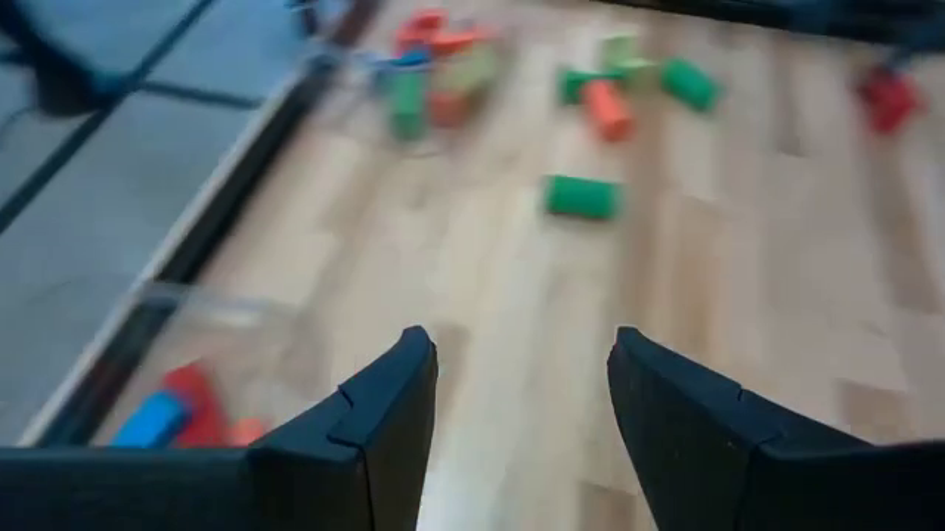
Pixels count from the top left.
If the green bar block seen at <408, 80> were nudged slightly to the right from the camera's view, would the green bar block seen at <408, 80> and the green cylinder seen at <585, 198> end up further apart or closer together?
Closer together.
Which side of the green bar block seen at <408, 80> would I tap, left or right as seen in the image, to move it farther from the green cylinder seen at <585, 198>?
Right.
